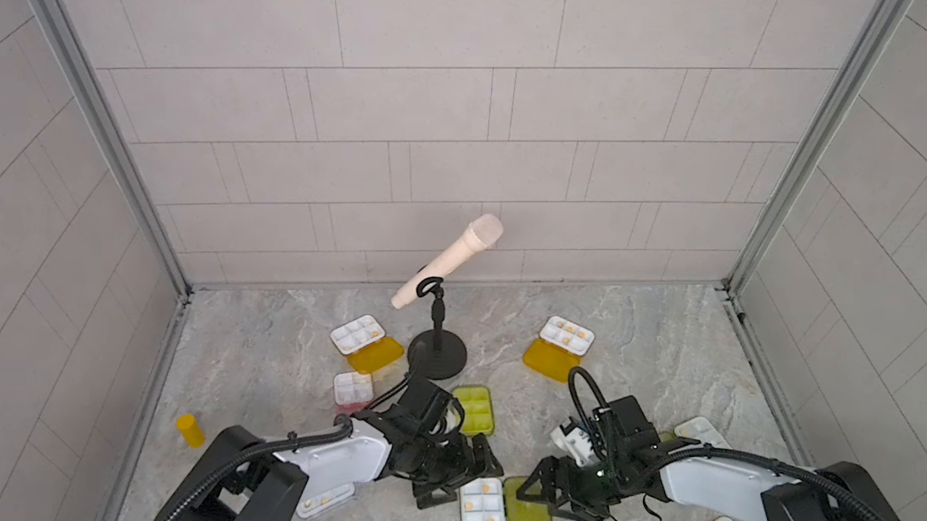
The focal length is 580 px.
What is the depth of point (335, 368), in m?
1.09
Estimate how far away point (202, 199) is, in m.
1.10
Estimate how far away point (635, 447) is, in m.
0.75
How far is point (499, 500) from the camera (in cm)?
91.4
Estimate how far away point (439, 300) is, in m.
0.99
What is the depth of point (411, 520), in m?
0.90
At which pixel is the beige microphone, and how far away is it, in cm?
(487, 231), 87.3 cm
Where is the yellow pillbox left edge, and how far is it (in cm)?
(196, 430), 98.7 cm
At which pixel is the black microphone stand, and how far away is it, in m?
(438, 353), 1.099 m
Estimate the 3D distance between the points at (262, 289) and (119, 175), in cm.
33.4
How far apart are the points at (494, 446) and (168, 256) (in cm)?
75.2
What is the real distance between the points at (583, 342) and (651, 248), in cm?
26.6
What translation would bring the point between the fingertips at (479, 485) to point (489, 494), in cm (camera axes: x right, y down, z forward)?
1.7, 2.1, 2.9
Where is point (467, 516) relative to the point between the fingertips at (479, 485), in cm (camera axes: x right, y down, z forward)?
-1.8, 4.8, 0.2
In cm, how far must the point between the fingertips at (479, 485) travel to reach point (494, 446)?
10.6
